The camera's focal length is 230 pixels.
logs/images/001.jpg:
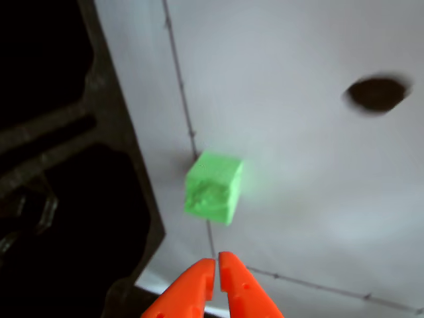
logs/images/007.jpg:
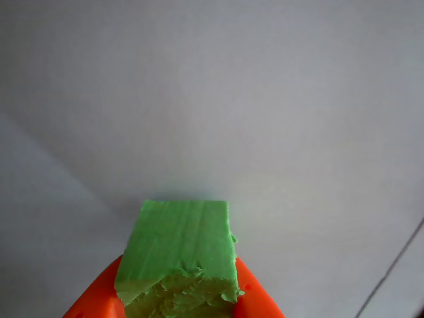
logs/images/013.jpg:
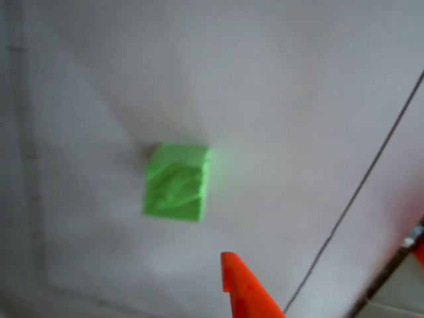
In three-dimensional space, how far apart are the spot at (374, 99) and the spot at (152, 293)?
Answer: roughly 0.221 m
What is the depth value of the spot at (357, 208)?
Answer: roughly 0.147 m
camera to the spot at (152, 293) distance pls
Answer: roughly 0.205 m
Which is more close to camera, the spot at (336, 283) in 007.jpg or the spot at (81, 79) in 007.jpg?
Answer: the spot at (81, 79) in 007.jpg
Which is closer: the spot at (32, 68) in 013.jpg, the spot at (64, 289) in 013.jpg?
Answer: the spot at (32, 68) in 013.jpg
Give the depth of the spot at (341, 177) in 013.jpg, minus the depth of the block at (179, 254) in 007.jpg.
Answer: 0.075 m
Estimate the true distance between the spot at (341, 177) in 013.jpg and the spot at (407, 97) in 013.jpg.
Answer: roughly 0.055 m
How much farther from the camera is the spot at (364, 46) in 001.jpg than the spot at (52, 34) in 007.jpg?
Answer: 0.020 m
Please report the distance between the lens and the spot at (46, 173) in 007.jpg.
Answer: roughly 0.091 m
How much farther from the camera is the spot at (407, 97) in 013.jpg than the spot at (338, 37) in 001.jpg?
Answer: 0.020 m
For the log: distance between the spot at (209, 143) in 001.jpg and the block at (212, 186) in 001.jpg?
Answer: roughly 0.032 m
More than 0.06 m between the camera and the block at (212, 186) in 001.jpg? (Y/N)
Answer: Y
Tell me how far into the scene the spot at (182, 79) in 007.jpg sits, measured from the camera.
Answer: roughly 0.084 m
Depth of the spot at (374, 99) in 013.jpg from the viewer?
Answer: roughly 0.123 m
